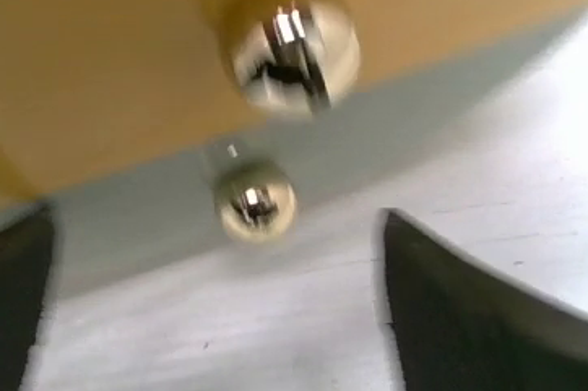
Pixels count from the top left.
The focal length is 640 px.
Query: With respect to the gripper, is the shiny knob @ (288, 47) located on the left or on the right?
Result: right
